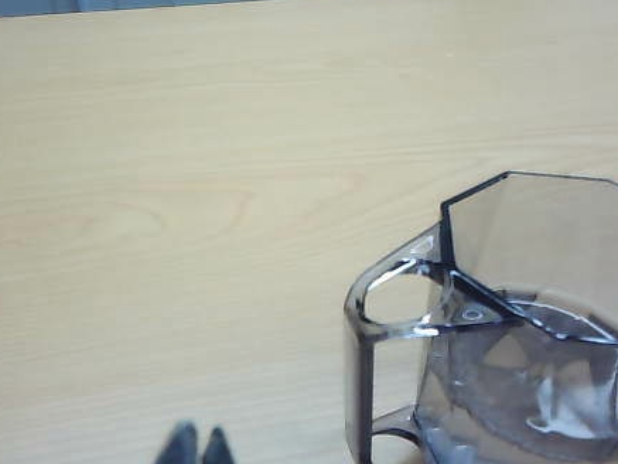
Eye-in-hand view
Q1. Check which of the point at (536, 361) and the point at (494, 450) is farther from the camera.
A1. the point at (494, 450)

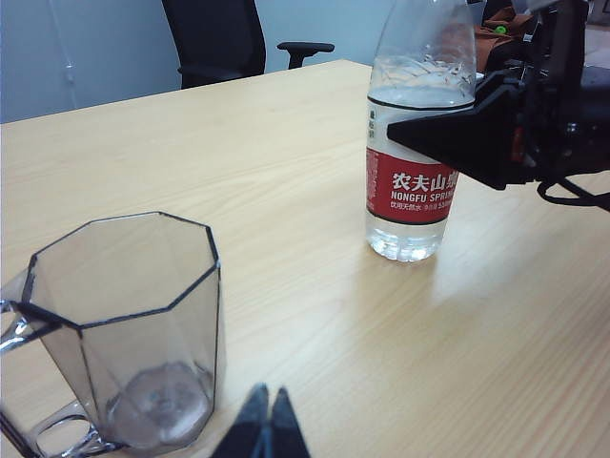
Q2. Check which of the point at (581, 244) and the point at (6, 136) is farther from the camera.
A2. the point at (6, 136)

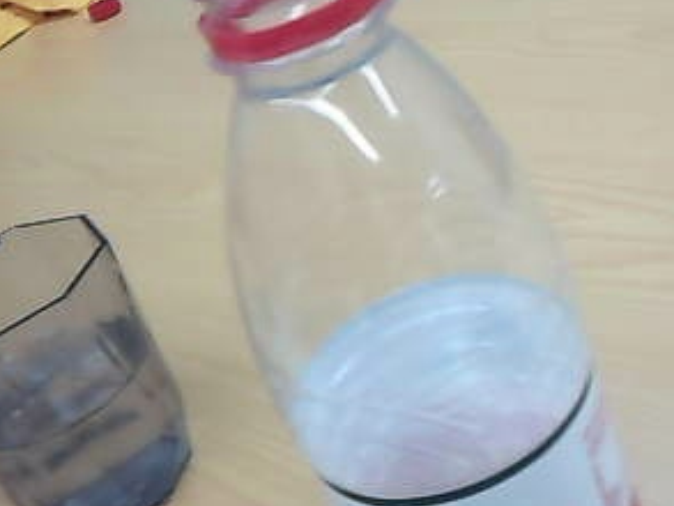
Q3. Check which of the point at (256, 212) and the point at (21, 194) is farther from the camera.
A3. the point at (21, 194)

